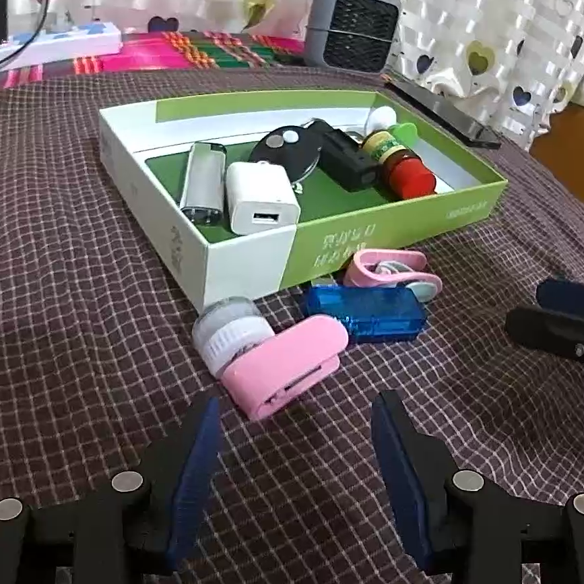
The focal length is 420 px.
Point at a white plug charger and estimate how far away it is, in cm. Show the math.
Pixel: (262, 202)
Endpoints: (227, 200), (293, 192)
Span in the image = √((293 − 227)² + (200 − 192)²) = 66 px
True span ≈ 3.3 cm
Depth = focal length × true span / span in the image = 420 × 3.3 / 66 = 21.0 cm
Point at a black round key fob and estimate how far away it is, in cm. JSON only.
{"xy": [292, 147], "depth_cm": 23.9}
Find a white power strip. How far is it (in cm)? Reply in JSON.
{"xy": [101, 38], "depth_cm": 36.2}
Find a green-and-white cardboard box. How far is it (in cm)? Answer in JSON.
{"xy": [146, 139], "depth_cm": 23.8}
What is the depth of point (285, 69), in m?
0.42
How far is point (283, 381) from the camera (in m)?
0.14
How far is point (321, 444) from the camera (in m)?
0.14
